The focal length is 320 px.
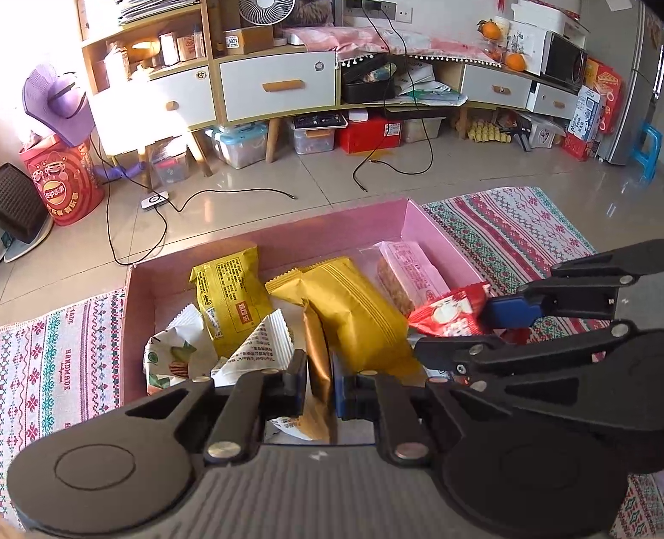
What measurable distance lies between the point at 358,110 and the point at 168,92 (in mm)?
648

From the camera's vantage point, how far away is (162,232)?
811 millimetres

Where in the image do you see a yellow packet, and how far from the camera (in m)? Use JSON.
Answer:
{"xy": [231, 288], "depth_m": 0.214}

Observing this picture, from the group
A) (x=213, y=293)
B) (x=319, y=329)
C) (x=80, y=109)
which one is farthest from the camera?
(x=80, y=109)

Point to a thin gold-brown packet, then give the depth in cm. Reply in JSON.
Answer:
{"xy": [318, 364], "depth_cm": 13.7}

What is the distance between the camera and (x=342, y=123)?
1.030m

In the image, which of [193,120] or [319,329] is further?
[193,120]

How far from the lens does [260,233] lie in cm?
24.9

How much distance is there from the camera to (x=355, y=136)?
1.080 metres

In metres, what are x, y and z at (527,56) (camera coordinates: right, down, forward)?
(0.961, -1.054, 1.063)

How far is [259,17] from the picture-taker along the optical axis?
29.84 inches

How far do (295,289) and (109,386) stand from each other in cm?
16.8

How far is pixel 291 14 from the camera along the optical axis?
0.871 meters

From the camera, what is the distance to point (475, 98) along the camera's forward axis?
1103mm

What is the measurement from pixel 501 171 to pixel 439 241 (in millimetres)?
1158

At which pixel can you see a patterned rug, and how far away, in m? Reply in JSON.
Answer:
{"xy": [52, 356], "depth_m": 0.194}

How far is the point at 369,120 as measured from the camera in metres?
1.060

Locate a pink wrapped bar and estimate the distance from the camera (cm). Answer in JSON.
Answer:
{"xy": [410, 271], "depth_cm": 23.8}

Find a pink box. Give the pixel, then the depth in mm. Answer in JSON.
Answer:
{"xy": [337, 224], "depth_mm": 269}

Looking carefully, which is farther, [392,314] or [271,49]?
[271,49]

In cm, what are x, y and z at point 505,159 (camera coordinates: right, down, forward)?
(79.0, -50.5, 122.5)

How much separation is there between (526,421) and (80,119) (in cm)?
119.0
